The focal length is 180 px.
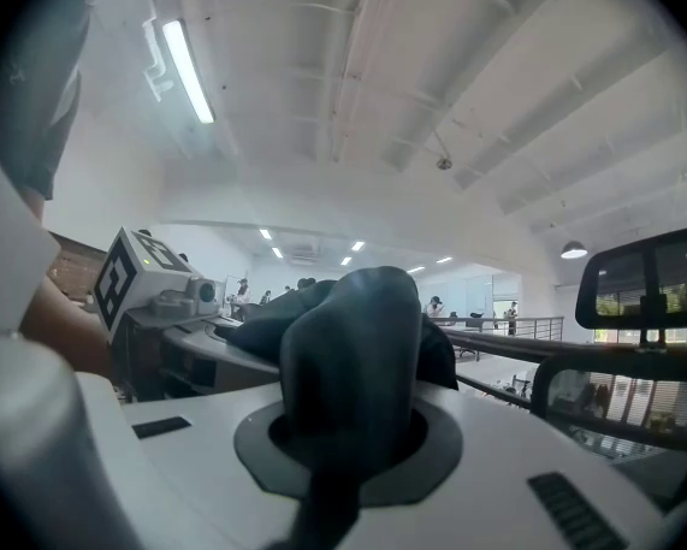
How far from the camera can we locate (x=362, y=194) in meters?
3.025

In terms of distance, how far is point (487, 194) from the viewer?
317.3 centimetres

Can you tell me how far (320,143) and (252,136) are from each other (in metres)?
1.072

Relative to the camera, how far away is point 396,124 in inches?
85.16

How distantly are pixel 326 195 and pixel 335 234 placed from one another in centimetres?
67.9

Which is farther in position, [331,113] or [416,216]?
[416,216]

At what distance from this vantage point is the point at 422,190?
321.8 cm

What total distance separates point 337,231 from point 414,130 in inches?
78.26

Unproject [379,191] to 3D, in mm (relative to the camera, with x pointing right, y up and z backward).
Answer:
(633, 1500, -3076)

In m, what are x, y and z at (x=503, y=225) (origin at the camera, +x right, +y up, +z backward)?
(4.024, 1.297, -3.569)

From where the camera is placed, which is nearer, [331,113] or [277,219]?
[331,113]

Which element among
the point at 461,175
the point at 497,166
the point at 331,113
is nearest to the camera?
the point at 331,113

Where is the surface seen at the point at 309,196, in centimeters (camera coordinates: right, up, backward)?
(-56.3, 128.6, -286.5)

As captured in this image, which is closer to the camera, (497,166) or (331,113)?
(331,113)

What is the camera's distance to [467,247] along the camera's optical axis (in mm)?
3407

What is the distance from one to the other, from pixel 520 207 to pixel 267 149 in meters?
5.236

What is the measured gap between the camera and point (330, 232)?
9.536ft

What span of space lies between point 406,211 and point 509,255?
3.192m

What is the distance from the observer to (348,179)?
9.776 ft

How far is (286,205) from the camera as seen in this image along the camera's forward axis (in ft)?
9.178

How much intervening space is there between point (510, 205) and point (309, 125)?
4.531 metres

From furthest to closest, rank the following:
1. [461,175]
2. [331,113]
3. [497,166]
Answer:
[461,175] → [497,166] → [331,113]

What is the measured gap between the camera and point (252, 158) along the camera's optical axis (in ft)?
8.855
